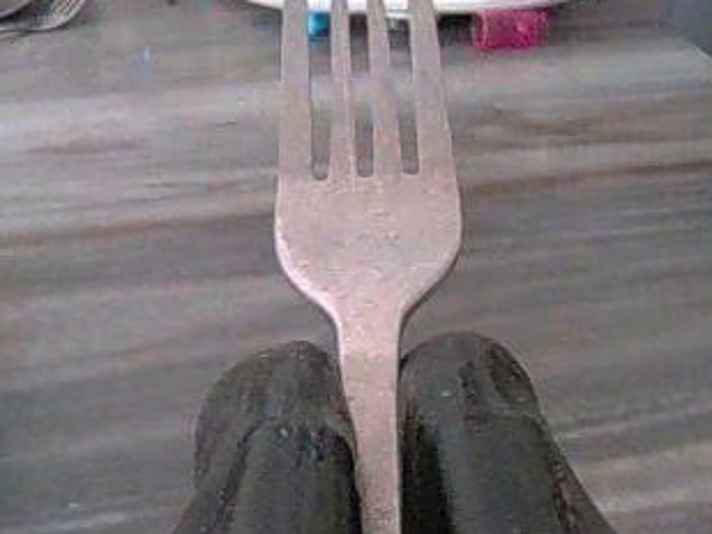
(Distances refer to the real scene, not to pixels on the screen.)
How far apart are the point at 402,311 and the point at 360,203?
0.065ft

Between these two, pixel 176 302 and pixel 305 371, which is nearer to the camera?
pixel 305 371

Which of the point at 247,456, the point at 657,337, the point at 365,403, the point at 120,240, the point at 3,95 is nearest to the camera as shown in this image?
the point at 247,456

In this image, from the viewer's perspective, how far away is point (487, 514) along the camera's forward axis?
67mm

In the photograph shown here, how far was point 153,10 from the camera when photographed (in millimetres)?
492

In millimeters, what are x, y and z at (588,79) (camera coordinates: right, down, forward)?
(97, -79, 405)

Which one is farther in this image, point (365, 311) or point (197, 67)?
point (197, 67)

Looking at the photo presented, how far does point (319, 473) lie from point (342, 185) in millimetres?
61

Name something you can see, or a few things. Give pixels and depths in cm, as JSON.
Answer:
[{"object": "fork", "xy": [367, 231], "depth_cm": 12.0}]

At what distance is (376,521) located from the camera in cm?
8.7

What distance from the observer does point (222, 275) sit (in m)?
0.26

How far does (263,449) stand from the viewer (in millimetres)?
73

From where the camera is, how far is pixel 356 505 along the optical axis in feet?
0.23

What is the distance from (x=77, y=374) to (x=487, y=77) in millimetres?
249

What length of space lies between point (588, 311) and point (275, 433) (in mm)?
184

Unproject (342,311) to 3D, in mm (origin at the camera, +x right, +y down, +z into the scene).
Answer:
(-2, 5, 109)

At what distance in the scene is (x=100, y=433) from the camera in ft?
0.66

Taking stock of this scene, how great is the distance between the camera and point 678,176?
1.054ft
